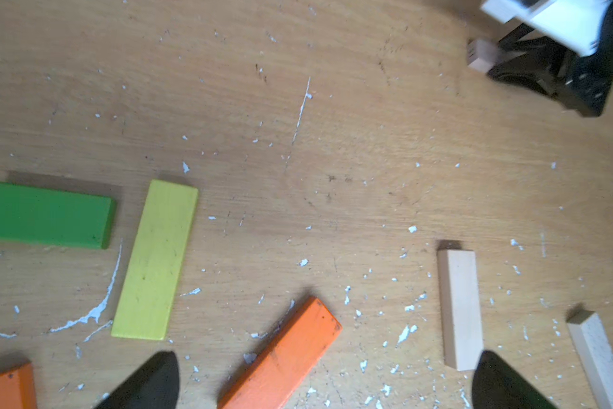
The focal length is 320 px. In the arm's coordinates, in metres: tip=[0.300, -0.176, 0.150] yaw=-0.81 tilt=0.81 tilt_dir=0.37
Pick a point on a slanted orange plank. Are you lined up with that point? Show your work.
Slanted orange plank: at (278, 371)
Where the gripper would land if lowered straight down: (242, 316)
Gap right in the picture ~ 0.023 m
Gap up in the picture ~ -0.031 m
Picture right, in the arm's axes = (cos(yaw), sin(yaw)) = (cos(-0.81), sin(-0.81)) = (0.689, -0.724)
Picture up, in the arm's axes = (-sin(yaw), cos(yaw)) = (0.724, 0.689)
Move = gap right * picture right + gap up * picture up = 0.023 * (0.689, -0.724) + (-0.031) * (0.724, 0.689) = (-0.007, -0.038) m
New position = tip + move = (0.300, -0.176) + (-0.007, -0.038) = (0.293, -0.214) m
Length of the move = sqrt((-0.007)**2 + (-0.038)**2) = 0.039 m
Lined up (within 0.02 m)? 0.039 >= 0.02, so no
